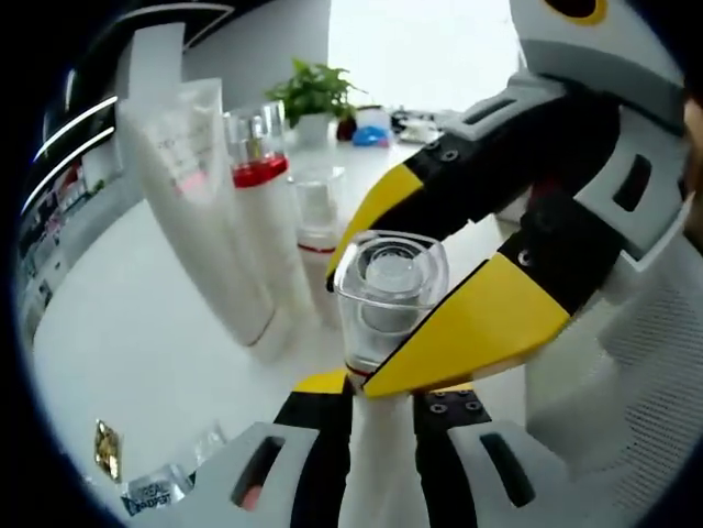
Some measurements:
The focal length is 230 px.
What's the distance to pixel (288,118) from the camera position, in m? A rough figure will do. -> 0.66
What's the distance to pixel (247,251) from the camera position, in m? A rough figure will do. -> 0.12
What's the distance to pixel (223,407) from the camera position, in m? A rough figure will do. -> 0.12
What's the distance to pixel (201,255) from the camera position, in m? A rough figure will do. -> 0.09
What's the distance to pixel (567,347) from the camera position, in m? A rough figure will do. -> 0.16
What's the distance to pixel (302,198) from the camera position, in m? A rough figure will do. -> 0.11
